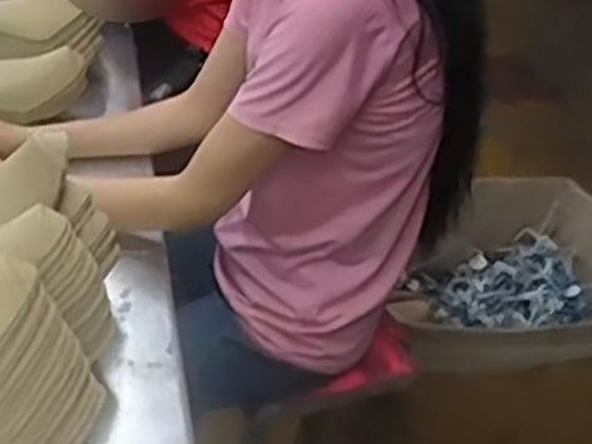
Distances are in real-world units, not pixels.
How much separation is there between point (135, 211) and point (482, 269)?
1.130 metres

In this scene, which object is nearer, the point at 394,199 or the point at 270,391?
the point at 394,199

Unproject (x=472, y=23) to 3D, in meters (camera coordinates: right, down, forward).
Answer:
(0.185, -0.209, 0.982)

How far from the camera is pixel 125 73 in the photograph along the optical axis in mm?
1414

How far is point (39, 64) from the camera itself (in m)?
1.185

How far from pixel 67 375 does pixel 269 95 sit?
349 mm

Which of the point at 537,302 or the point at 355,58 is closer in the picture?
the point at 355,58

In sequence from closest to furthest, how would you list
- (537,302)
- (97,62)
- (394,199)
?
(394,199), (97,62), (537,302)

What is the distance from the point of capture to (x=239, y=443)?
1.174 m

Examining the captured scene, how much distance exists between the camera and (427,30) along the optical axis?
36.27 inches

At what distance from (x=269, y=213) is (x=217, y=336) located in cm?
17.7

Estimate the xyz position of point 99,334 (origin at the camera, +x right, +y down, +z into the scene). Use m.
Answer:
(-0.180, 0.103, 0.819)

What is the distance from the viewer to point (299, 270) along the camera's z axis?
42.54 inches

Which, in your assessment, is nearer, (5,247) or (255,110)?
(5,247)

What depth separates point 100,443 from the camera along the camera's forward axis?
77.0cm

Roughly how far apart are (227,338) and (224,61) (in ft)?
1.178

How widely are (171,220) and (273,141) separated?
159 mm

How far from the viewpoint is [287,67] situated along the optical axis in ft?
2.897

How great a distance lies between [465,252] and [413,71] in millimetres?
1087

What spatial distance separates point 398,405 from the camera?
1.597 m

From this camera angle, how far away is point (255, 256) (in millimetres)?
1095

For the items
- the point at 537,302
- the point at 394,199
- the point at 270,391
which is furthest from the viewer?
the point at 537,302

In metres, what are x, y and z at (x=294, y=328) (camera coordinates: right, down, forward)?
(-0.002, 0.126, 1.075)
